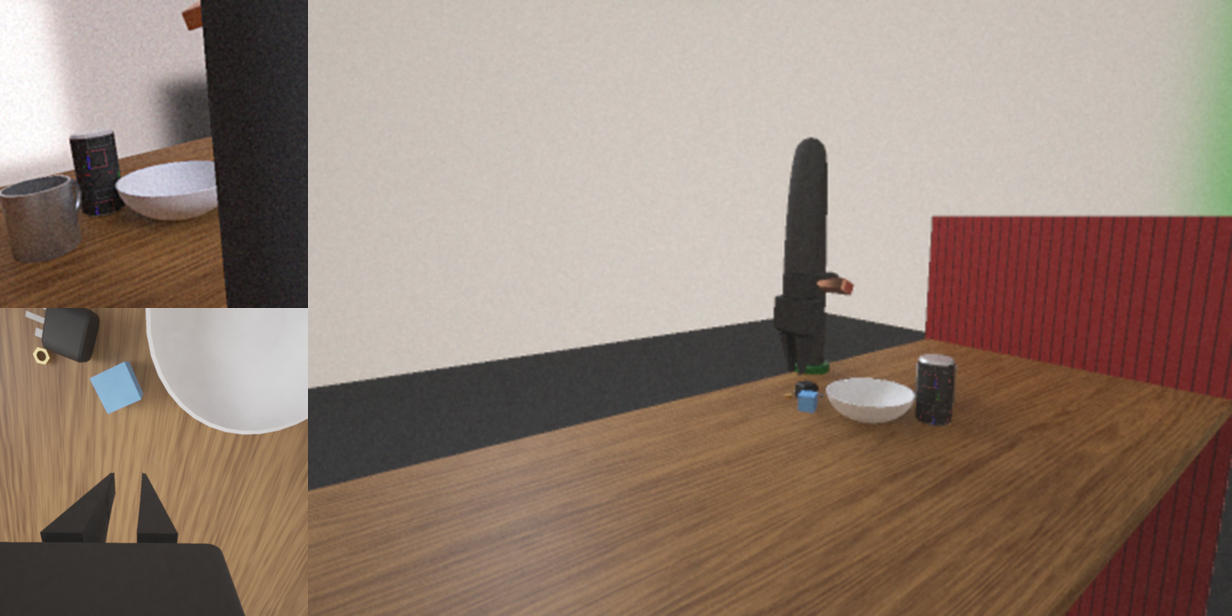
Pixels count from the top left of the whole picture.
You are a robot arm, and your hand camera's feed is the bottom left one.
The distance from the camera to the block @ (x=117, y=387) comes out to 20 centimeters.
The estimated distance from the block @ (x=117, y=387) to the nut @ (x=38, y=356) is 8 centimeters.
The range from the camera to pixel (x=66, y=488) is 28 centimeters.
